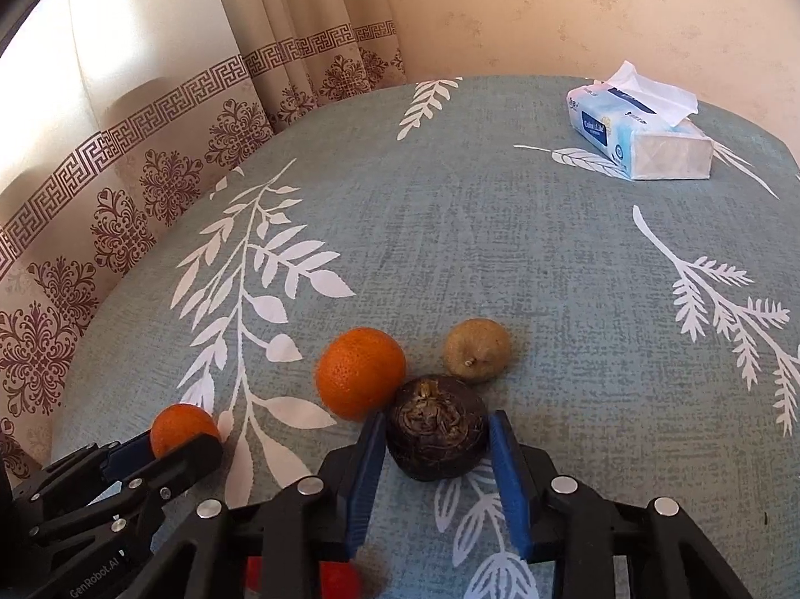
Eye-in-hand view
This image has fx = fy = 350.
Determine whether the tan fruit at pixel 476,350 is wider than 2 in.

No

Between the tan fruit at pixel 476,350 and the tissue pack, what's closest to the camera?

tan fruit

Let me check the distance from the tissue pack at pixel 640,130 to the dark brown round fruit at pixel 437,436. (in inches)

9.6

